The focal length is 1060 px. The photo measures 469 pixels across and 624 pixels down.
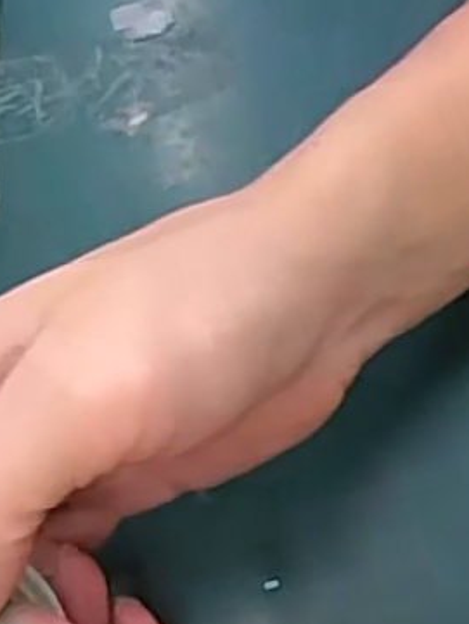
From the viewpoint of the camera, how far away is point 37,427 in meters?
0.19

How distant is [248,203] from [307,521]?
0.364ft

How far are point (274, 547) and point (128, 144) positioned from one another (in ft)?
0.49

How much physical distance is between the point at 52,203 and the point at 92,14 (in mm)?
74

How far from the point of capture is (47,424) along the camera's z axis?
19.0 cm

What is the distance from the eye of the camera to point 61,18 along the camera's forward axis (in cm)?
38.6

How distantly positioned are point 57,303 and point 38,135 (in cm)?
17.0

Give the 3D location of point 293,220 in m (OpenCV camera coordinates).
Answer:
(0.013, -0.020, 0.224)

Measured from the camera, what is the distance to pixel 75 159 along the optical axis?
361mm

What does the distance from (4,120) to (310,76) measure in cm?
11.1

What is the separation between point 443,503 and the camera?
307mm

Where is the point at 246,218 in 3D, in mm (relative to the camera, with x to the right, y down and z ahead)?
(3, -20, 223)

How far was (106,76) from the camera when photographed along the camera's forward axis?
1.226 ft

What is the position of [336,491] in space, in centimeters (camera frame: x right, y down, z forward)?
(2.9, 5.1, 30.3)

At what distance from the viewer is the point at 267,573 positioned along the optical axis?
0.29 meters

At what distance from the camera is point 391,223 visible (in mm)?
236

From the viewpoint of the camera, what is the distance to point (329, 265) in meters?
0.22
